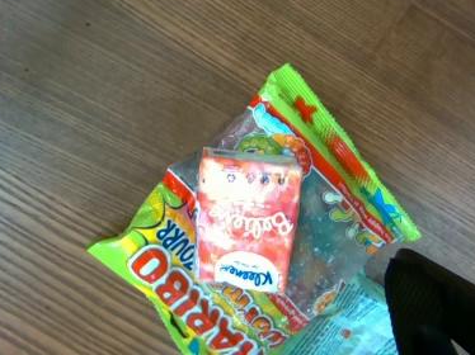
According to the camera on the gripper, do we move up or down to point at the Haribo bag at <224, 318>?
down
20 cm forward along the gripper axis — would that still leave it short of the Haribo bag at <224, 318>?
nope
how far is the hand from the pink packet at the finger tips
11.8 cm
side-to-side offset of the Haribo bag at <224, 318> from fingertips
2.5 cm to the right
